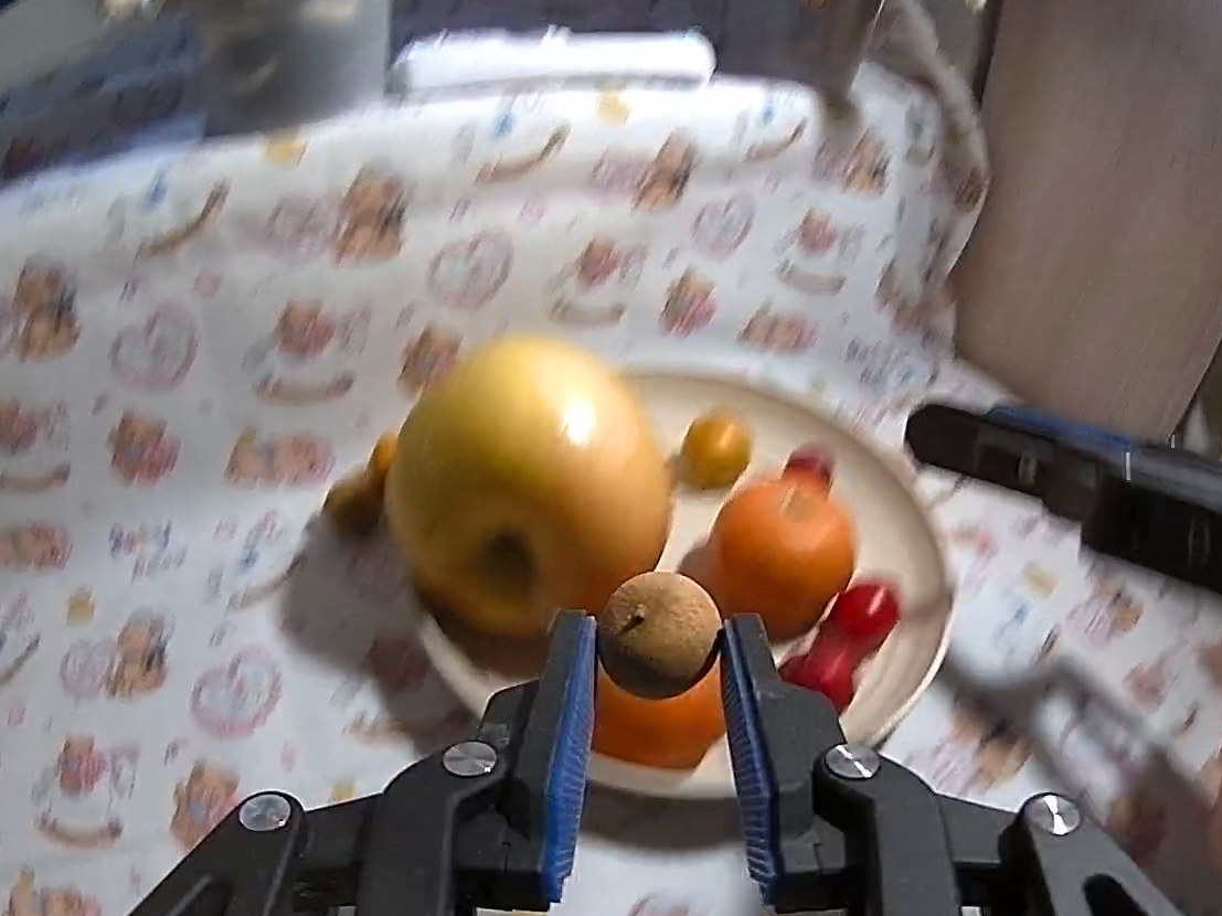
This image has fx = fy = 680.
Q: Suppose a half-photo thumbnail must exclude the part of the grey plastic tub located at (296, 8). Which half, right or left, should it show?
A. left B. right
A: B. right
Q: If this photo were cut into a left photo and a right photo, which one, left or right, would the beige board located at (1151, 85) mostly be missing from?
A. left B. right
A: A. left
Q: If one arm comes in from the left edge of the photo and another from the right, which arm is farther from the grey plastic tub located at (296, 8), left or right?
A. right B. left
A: A. right
